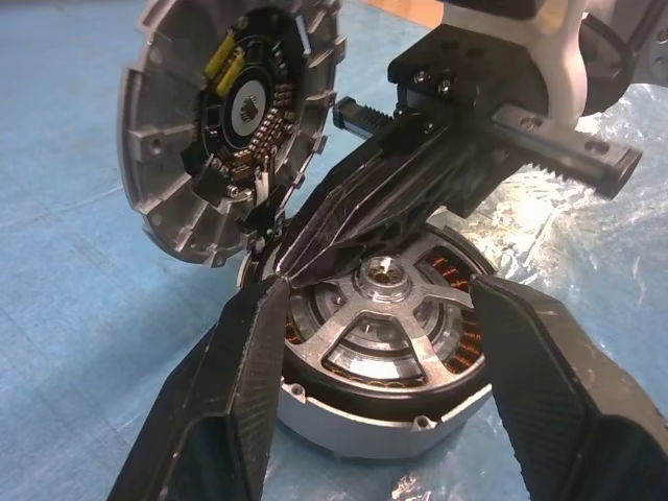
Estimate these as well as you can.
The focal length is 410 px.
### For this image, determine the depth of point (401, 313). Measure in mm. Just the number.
128

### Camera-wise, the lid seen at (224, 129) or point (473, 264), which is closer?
lid seen at (224, 129)

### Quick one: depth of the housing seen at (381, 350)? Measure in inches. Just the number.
4.9

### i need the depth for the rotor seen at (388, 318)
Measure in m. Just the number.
0.127

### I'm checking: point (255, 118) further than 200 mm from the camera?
No.

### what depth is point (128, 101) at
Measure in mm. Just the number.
77

